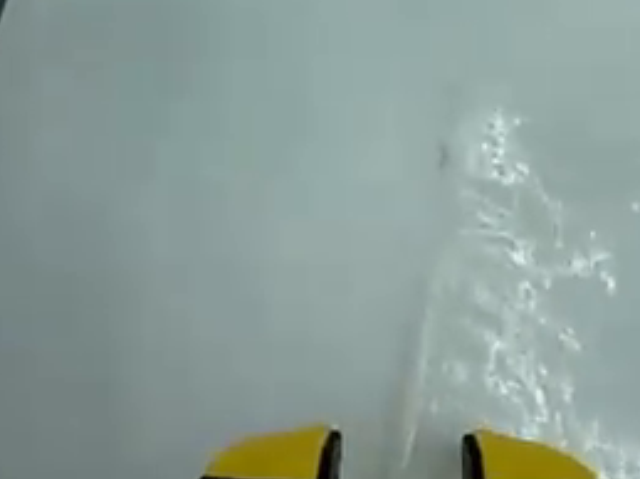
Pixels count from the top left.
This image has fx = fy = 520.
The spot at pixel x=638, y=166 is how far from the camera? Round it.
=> 18 cm
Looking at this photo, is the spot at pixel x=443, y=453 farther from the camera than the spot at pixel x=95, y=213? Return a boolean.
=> False
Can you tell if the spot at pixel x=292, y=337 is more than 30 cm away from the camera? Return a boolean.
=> False
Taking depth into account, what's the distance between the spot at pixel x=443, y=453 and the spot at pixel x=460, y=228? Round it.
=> 7 cm
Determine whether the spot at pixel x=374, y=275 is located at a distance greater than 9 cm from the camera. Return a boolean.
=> True
